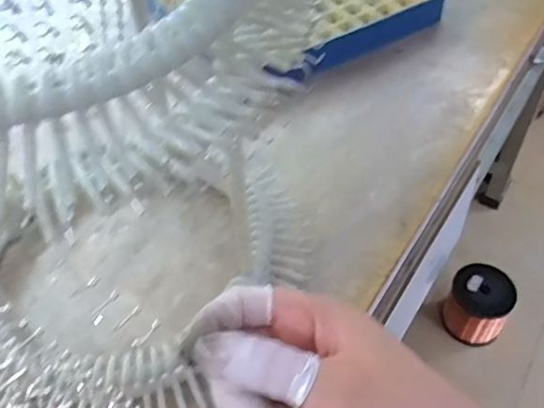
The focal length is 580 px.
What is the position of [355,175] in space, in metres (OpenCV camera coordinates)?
(0.069, -0.023, 0.472)

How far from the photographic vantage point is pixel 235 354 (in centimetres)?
21.3

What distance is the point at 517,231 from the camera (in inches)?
53.71

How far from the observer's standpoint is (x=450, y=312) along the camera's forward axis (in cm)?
114.6

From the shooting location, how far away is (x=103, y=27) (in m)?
0.43

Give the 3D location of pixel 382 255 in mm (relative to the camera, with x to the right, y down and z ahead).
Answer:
(82, 38, 422)

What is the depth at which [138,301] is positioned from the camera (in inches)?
15.72

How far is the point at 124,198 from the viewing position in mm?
464

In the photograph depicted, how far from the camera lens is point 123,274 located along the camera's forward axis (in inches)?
16.40

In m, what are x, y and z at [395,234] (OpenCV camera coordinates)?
(0.095, 0.023, 0.436)

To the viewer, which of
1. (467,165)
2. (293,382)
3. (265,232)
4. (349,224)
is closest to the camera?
(293,382)

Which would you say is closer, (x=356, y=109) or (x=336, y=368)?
(x=336, y=368)

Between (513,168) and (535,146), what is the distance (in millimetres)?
68

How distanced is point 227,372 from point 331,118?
35.5 cm

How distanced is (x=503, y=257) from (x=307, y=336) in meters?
1.28

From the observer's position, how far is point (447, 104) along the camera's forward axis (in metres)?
0.52

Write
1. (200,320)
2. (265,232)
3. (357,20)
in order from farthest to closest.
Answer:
(357,20), (265,232), (200,320)

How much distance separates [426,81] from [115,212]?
320 millimetres

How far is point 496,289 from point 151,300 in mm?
877

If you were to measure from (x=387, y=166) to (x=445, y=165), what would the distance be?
50 millimetres

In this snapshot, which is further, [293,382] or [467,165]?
[467,165]

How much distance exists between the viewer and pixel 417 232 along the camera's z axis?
0.44 meters

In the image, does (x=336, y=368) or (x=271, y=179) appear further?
(x=271, y=179)
